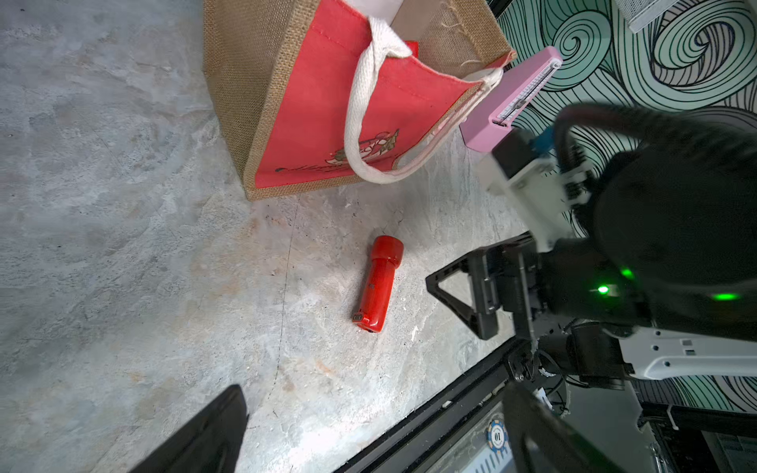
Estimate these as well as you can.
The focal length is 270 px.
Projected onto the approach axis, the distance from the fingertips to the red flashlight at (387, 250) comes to 25.6 centimeters.
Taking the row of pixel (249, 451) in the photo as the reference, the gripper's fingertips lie above it.
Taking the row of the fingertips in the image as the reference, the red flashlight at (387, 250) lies above it.
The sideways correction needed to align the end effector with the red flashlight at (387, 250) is 2.0 centimeters to the right.
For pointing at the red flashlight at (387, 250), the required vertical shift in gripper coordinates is down.
